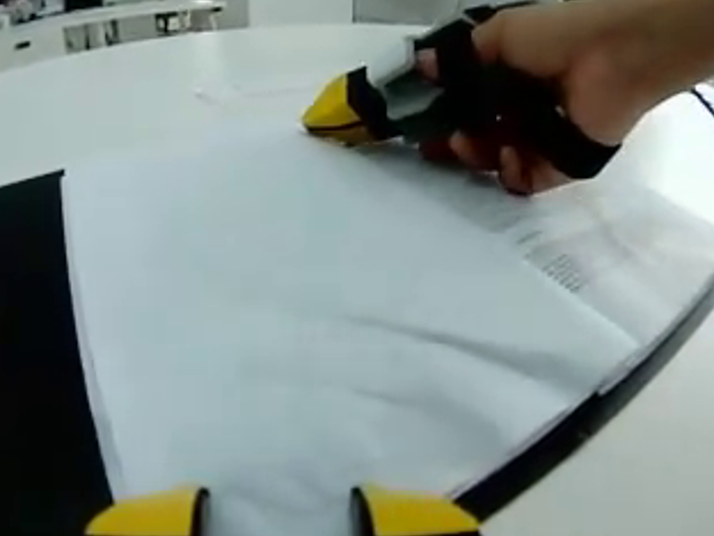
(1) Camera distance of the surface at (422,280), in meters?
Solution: Looking through the camera, the surface at (422,280) is about 0.200 m away.
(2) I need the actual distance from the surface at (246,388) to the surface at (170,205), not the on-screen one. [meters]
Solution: The surface at (246,388) and the surface at (170,205) sit about 0.141 m from each other.
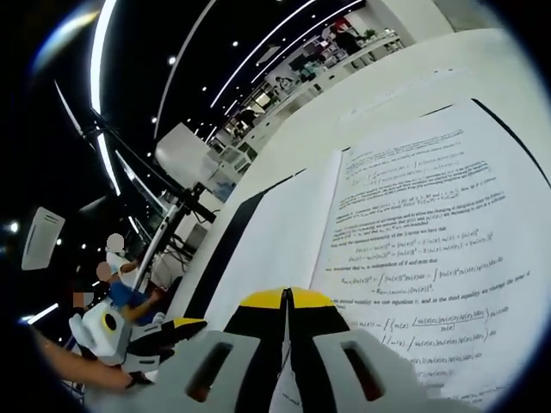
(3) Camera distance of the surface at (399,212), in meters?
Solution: Looking through the camera, the surface at (399,212) is about 0.105 m away.
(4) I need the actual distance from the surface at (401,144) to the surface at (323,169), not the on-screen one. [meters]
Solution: The surface at (401,144) and the surface at (323,169) sit about 0.109 m from each other.
